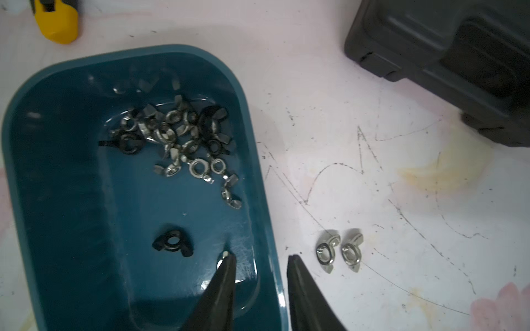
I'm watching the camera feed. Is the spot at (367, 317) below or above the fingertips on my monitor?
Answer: The spot at (367, 317) appears below the fingertips in the image.
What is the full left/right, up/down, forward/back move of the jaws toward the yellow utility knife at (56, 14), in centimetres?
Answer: The three-part move needed to put the fingertips on the yellow utility knife at (56, 14) is 18.6 cm left, 12.4 cm up and 14.4 cm forward.
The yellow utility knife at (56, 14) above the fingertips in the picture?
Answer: Yes.
